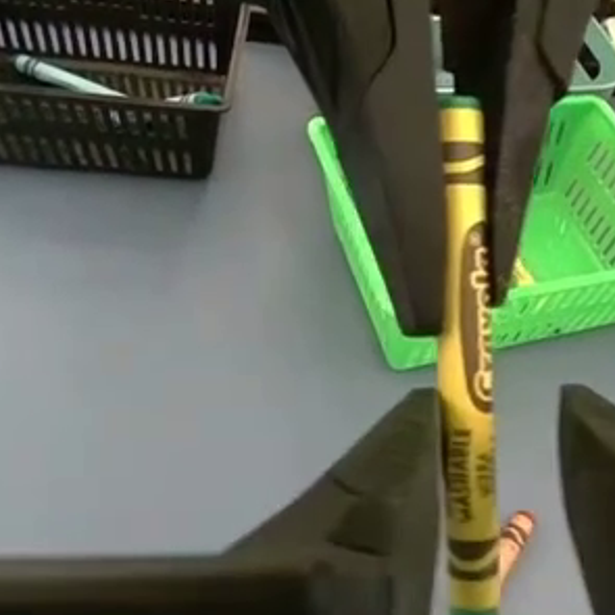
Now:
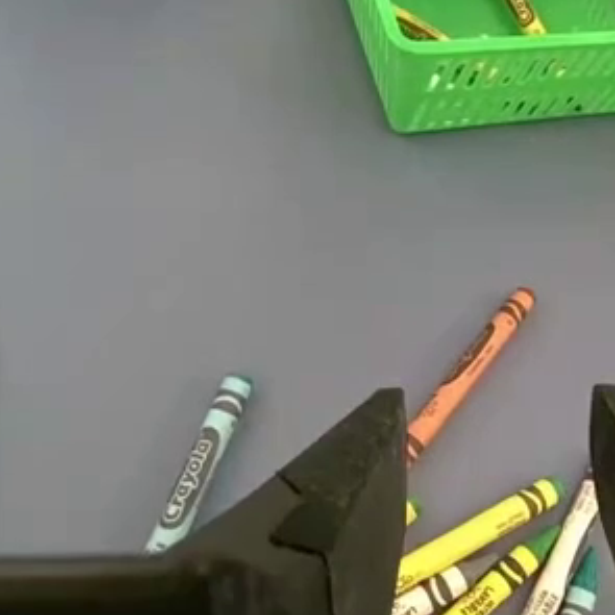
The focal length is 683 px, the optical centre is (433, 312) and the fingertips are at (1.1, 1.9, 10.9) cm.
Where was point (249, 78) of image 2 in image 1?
[261, 335]
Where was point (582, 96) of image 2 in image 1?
[560, 321]
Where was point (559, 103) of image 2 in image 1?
[540, 329]
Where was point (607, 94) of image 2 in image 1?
[582, 317]
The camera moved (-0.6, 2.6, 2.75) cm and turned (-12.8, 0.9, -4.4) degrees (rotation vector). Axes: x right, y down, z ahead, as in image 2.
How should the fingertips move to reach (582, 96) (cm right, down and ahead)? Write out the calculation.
In image 1: (560, 321)
Lens distortion: small
Without the rotation = (560, 321) rotated by (12.8, -0.9, 4.4) degrees = (556, 176)
Parallax in y = 176 - 96 = 80 px
Pixels from centre = 176 - 312 = -136 px
Depth = (focal length * move down - pixels from centre * move ahead) / parallax = (683 * 2.6 - (-136) * 2.75) / 80 = (1775.8 - (-374)) / 80 = 2149.8 / 80 = 26.9 cm
Right of the camera = (x - centre x) * depth / focal length = (582 - 433) * 26.9 / 683 = 5.9 cm
Down from the camera = (y - centre y) * depth / focal length = (96 - 312) * 26.9 / 683 = -8.5 cm
Offset = (right, down, depth) - fingertips = (5.9, -8.5, 26.9) - (1.1, 1.9, 10.9) = (4.8, -10.4, 16.0) cm
Between the fingers? no
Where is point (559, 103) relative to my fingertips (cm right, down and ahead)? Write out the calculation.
In image 1: (540, 329)
Lens distortion: small
Without the rotation = (540, 329) rotated by (12.8, -0.9, 4.4) degrees = (535, 183)
Parallax in y = 183 - 103 = 80 px
Pixels from centre = 183 - 312 = -129 px
Depth = (focal length * move down - pixels from centre * move ahead) / parallax = (683 * 2.6 - (-129) * 2.75) / 80 = (1775.8 - (-354.75)) / 80 = 2130.55 / 80 = 26.6 cm
Right of the camera = (x - centre x) * depth / focal length = (559 - 433) * 26.6 / 683 = 4.9 cm
Down from the camera = (y - centre y) * depth / focal length = (103 - 312) * 26.6 / 683 = -8.1 cm
Offset = (right, down, depth) - fingertips = (4.9, -8.1, 26.6) - (1.1, 1.9, 10.9) = (3.8, -10.0, 15.7) cm
Between the fingers? no
